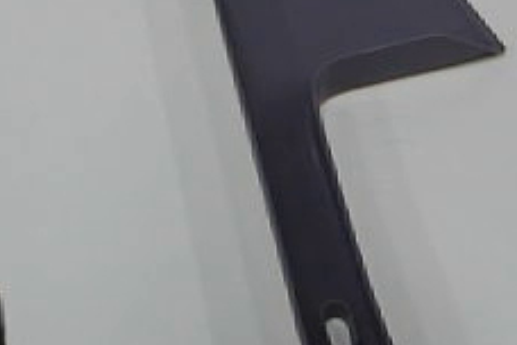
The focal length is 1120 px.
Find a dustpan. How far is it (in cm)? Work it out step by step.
Pixel: (314, 7)
Endpoints: (244, 109), (499, 42)
Size in the image = √((499 - 244)² + (109 - 42)²) = 264 px
True size ≈ 11.5 cm
Depth = focal length · true size / size in the image = 1120 · 11.5 / 264 = 48.8 cm
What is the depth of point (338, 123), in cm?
46.8
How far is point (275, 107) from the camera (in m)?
0.471
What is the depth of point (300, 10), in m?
0.506
